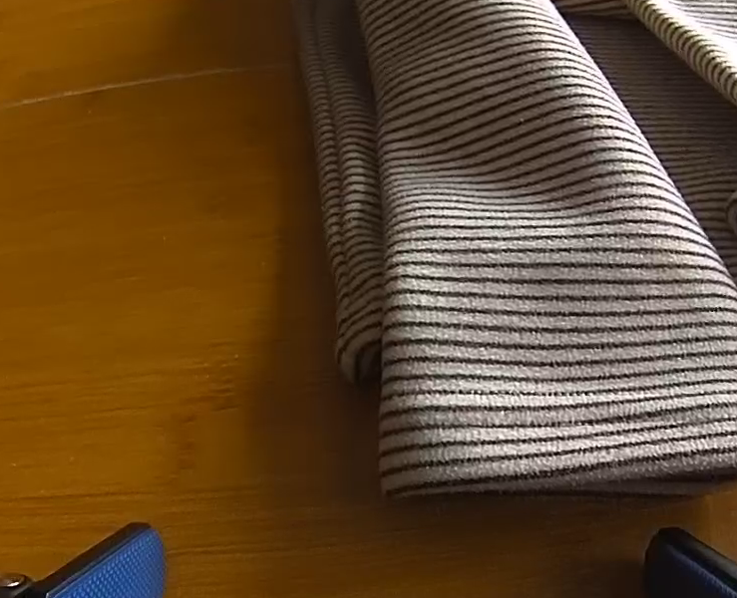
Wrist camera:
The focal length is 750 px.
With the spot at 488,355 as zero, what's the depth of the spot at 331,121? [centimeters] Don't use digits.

eight centimetres

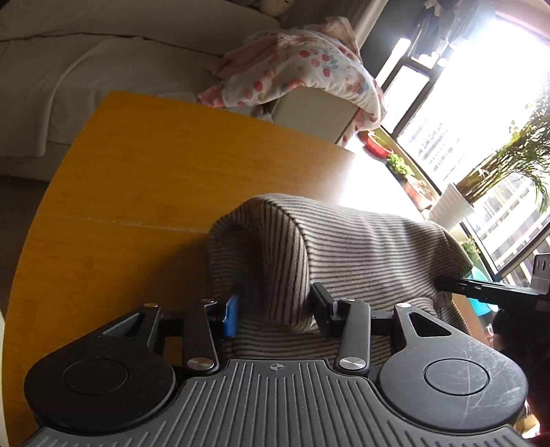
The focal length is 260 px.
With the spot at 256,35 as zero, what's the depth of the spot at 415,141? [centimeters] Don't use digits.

one hundred seventy-four centimetres

